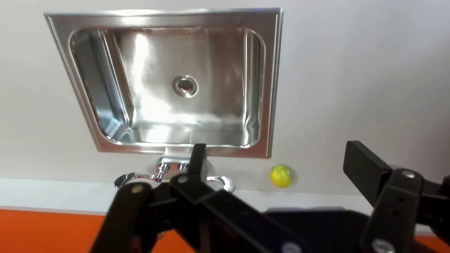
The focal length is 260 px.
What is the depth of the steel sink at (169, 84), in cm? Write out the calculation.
Physical size ≈ 48.2 cm
Edges: (72, 86), (277, 83)
Apparent size = sqrt((277 - 72)^2 + (86 - 83)^2) = 205 px
Distance = focal length * physical size / apparent size = 260 * 48.2 / 205 = 61.1 cm
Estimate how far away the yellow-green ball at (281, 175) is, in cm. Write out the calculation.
Physical size ≈ 6.0 cm
Edges: (281, 164), (281, 188)
Apparent size = 188 - 164 = 24 px
Distance = focal length * physical size / apparent size = 260 * 6.0 / 24 = 65.0 cm
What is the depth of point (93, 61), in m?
0.63
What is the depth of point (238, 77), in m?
0.65
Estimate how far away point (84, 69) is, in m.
0.60
